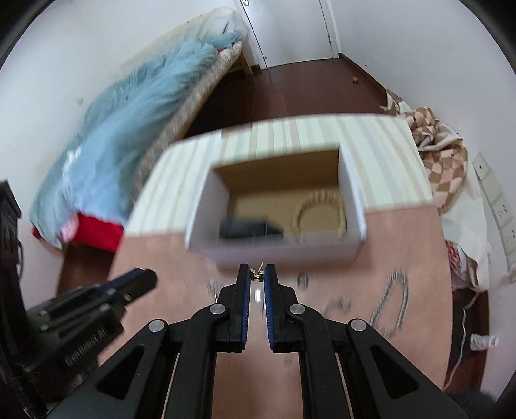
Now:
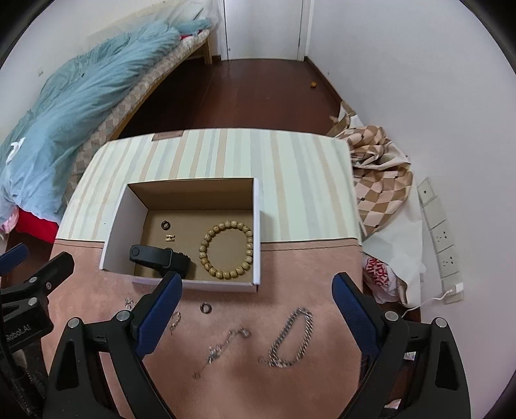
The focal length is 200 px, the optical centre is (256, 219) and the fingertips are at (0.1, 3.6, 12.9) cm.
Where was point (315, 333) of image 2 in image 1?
[412, 296]
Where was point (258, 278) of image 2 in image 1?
[364, 231]
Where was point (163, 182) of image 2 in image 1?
[245, 163]
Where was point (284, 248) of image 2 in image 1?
[374, 212]
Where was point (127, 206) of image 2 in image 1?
[211, 187]
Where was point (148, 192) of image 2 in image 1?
[233, 172]
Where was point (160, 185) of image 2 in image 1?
[243, 166]
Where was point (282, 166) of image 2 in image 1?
[355, 144]
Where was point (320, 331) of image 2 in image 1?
[416, 294]
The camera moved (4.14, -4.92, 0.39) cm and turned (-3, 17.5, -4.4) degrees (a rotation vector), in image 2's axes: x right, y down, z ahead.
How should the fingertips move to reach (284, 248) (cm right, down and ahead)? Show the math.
Match in image 1: (374, 212)
Lens distortion: large, but it mostly cancels out here
Corrected for the turn = (374, 212) rotated by (3, -17.5, 4.4) degrees = (303, 209)
Parallax in y = 209 - 248 = -39 px
Pixels from centre = 209 - 219 = -10 px
Depth = (focal length * move down - pixels from centre * move ahead) / parallax = (200 * (-4.92) - (-10) * 0.39) / (-39) = (-984 - (-3.9)) / (-39) = -980.1 / (-39) = 25.1 cm
Right of the camera ~ 3.7 cm
Down from the camera ~ 3.8 cm
Offset = (right, down, depth) - fingertips = (3.7, 3.8, 25.1) - (0.1, 3.6, 12.9) = (3.6, 0.2, 12.2) cm
Is that point where the fingertips would close? no
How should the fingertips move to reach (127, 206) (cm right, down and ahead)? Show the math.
Match in image 1: (211, 187)
Lens distortion: large, but it mostly cancels out here
Corrected for the turn = (211, 187) rotated by (3, -17.5, 4.4) degrees = (142, 165)
Parallax in y = 165 - 206 = -41 px
Pixels from centre = 165 - 219 = -54 px
Depth = (focal length * move down - pixels from centre * move ahead) / parallax = (200 * (-4.92) - (-54) * 0.39) / (-41) = (-984 - (-21.06)) / (-41) = -962.94 / (-41) = 23.5 cm
Right of the camera ~ -18.0 cm
Down from the camera ~ -1.8 cm
Offset = (right, down, depth) - fingertips = (-18.0, -1.8, 23.5) - (0.1, 3.6, 12.9) = (-18.1, -5.4, 10.6) cm
Is that point where the fingertips would close? no
